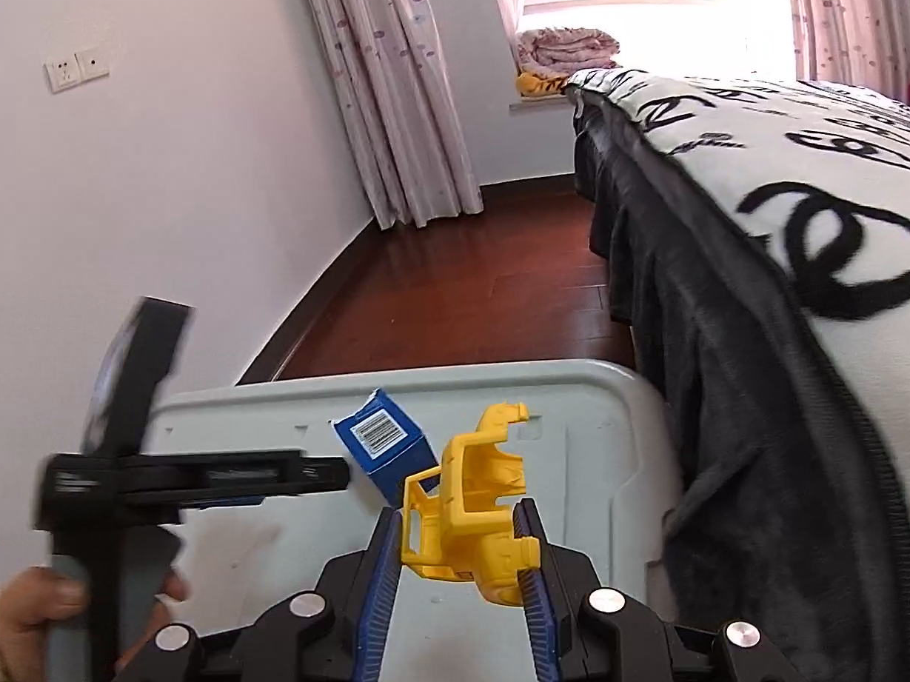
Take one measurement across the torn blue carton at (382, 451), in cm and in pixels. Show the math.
Physical span ≈ 4.9 cm
Edge pixels: (360, 469), (416, 425)
Span in pixels = √((416 - 360)² + (469 - 425)²) = 71 px
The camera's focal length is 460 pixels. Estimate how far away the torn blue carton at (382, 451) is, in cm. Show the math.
Depth = focal length × physical span / span in pixels = 460 × 4.9 / 71 = 31.7 cm
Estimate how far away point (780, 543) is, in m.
0.136
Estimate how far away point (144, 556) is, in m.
0.161
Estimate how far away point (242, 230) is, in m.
1.106
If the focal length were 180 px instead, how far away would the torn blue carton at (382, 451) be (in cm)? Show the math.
Depth = focal length × physical span / span in pixels = 180 × 4.9 / 71 = 12.4 cm
